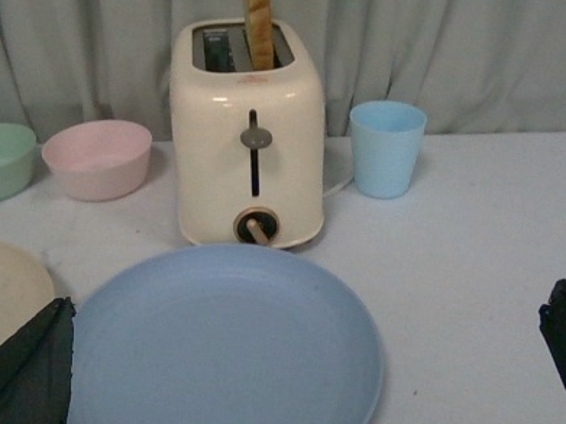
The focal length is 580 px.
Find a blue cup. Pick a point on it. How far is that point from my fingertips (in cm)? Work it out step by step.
Where the fingertips would meet: at (284, 301), depth ≈ 10.0 cm
Blue cup: at (381, 120), depth ≈ 62.5 cm
Ahead = object depth - fingertip depth = 62.5 - 10.0 = 52.5 cm
Right of the fingertips ≈ 14.6 cm
Down from the fingertips ≈ -7.8 cm
Total distance = √(ahead² + right² + down²) = √(52.5² + 14.6² + (-7.8)²) = 55.0 cm
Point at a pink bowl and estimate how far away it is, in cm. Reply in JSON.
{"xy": [102, 175], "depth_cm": 59.0}
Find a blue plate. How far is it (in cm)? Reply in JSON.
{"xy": [227, 368], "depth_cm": 41.1}
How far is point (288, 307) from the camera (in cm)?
46.0
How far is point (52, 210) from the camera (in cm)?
59.8
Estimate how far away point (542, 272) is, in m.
0.501
